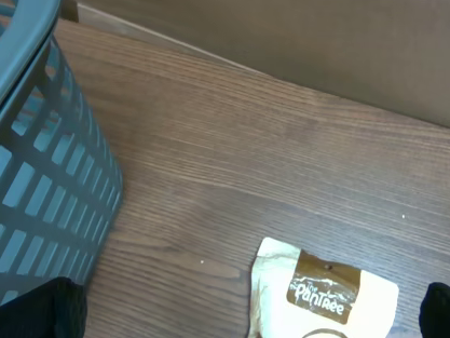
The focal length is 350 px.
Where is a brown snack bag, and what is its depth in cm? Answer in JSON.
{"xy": [324, 303], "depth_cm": 35.7}
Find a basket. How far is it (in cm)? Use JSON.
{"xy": [12, 173], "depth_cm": 18.7}
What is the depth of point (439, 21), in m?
0.340
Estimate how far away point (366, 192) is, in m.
0.425
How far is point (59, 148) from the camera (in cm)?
22.9
